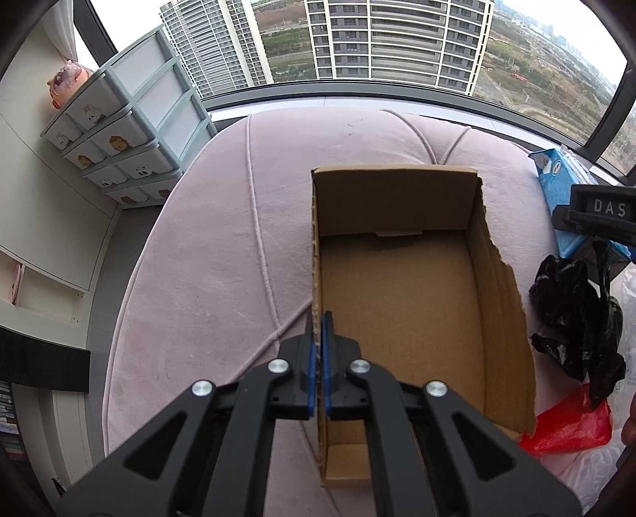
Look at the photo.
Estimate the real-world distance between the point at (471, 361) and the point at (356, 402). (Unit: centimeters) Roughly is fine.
Roughly 9 cm.
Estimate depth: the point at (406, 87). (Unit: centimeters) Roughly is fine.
About 85 cm.
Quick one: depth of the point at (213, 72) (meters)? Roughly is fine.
The point at (213, 72) sits about 1.03 m away.
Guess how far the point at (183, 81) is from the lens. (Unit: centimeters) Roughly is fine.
About 67 cm from the camera.
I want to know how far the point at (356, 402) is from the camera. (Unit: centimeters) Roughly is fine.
Maybe 6 cm.
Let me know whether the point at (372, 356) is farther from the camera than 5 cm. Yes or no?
yes
